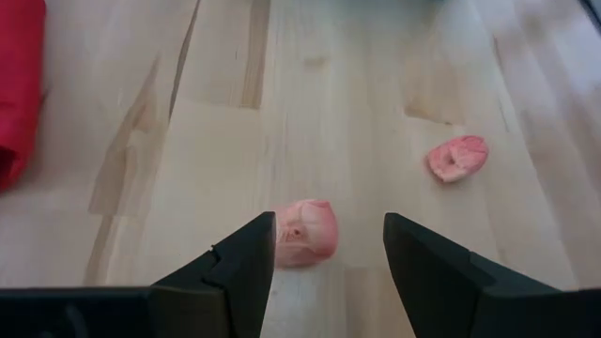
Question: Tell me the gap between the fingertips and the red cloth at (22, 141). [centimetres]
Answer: 12.6 centimeters

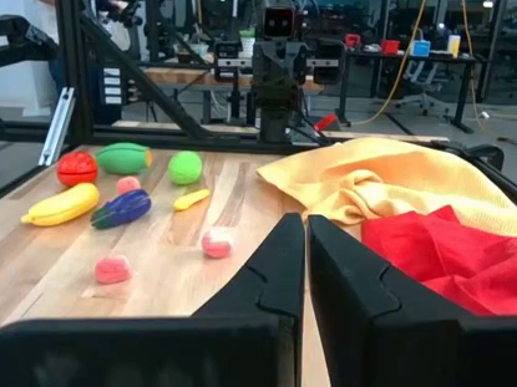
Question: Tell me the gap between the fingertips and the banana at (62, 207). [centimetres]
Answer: 43.9 centimeters

